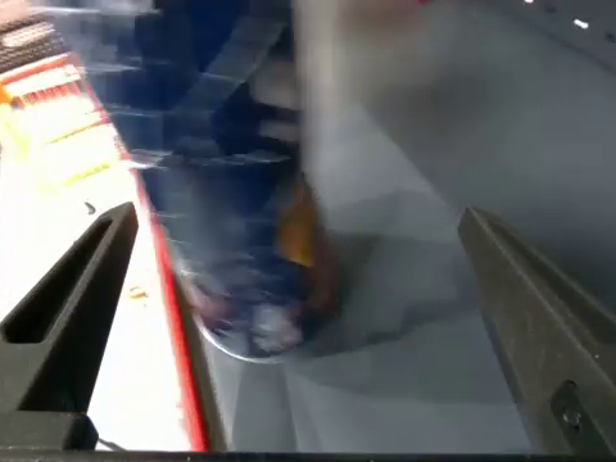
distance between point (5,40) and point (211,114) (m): 0.722
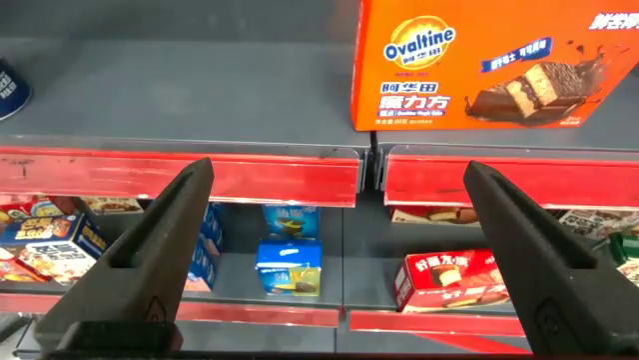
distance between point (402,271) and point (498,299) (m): 0.162
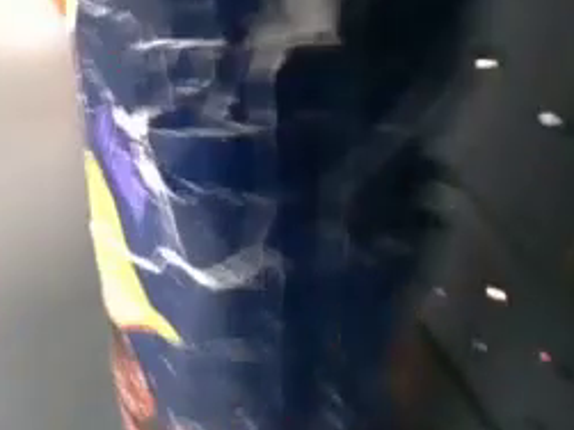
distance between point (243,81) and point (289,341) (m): 0.044
